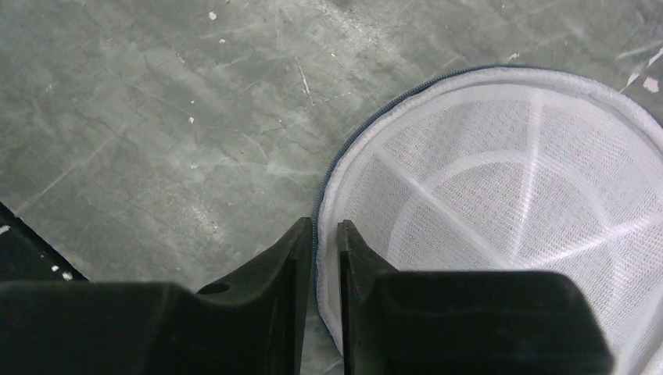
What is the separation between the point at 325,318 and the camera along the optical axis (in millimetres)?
155

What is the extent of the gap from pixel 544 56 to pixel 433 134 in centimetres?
6.7

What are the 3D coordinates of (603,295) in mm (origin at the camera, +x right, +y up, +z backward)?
(130, -54, -164)

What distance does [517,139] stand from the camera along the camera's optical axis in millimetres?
152

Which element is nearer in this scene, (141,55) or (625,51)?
(141,55)

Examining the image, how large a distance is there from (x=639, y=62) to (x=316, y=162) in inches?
6.43

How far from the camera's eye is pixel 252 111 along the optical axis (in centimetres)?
14.7

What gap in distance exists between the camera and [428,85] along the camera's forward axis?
15.3 centimetres

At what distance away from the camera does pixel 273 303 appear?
0.066 m

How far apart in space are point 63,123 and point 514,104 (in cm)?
19.4

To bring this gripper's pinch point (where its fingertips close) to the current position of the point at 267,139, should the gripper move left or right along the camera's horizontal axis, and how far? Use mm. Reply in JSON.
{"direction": "left", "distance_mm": 25}

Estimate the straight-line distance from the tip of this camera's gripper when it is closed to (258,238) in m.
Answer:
0.030

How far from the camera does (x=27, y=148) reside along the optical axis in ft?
0.456

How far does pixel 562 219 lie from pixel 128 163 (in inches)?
7.74

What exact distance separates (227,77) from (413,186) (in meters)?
0.093

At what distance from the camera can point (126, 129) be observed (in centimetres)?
14.2

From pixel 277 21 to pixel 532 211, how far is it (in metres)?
0.143

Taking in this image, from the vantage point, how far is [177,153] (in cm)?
14.5

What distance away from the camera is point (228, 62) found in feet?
0.472

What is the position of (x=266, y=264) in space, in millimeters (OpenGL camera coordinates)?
(-20, -21, -93)

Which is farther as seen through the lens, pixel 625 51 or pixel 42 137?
pixel 625 51

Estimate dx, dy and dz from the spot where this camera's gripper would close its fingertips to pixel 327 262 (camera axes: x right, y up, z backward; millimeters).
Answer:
(1, -16, -3)

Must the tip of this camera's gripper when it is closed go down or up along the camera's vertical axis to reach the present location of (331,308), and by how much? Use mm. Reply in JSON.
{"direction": "down", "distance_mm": 37}

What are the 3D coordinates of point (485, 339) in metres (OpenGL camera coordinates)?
(0.013, -0.014, -0.030)
